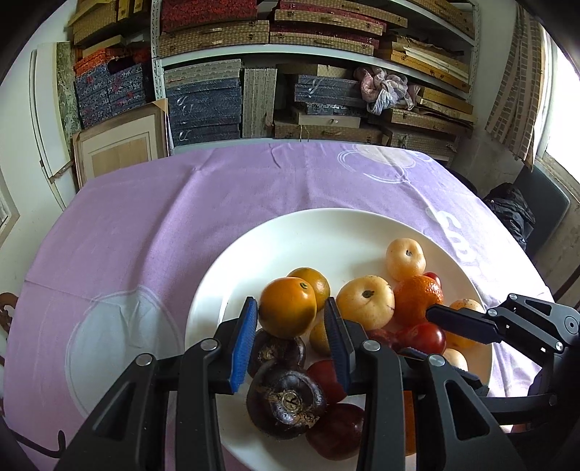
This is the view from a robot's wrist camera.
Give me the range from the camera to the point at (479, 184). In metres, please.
1.119 metres
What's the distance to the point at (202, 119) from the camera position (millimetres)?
966 millimetres
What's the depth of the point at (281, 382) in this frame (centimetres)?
10.2 centimetres
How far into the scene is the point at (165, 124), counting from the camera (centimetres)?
85.1 centimetres
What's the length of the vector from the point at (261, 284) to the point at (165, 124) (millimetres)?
1090 millimetres
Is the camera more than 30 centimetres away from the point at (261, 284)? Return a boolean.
False
